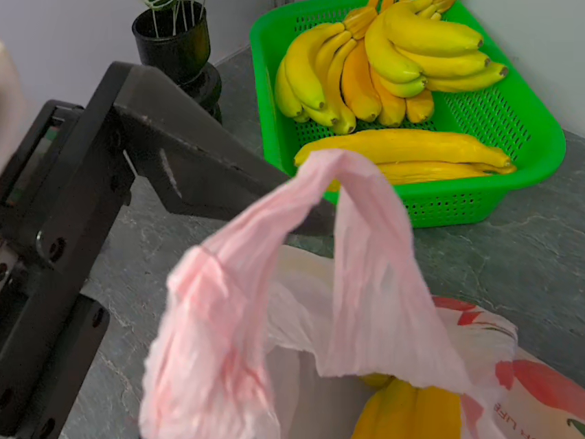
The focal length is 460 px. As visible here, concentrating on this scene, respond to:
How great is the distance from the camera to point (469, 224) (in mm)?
560

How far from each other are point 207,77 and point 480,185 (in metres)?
0.313

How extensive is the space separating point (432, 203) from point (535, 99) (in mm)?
141

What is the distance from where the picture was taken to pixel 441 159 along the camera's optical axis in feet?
1.764

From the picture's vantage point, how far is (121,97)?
12.5cm

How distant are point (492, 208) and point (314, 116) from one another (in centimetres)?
20.3

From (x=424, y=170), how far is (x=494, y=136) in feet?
0.304

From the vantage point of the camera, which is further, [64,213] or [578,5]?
[578,5]

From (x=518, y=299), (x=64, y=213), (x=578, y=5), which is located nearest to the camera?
(x=64, y=213)

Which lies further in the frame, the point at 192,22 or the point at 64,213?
the point at 192,22

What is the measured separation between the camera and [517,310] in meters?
0.499

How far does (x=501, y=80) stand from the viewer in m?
0.566

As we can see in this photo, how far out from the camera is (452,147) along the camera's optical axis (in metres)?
0.531

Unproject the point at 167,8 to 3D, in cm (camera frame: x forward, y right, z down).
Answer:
(47.9, -13.6, -21.5)

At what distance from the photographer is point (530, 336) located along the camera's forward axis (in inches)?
19.06

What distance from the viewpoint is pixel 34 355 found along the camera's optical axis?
0.121m

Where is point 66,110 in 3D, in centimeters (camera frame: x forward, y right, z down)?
(12.7, -6.8, -3.1)
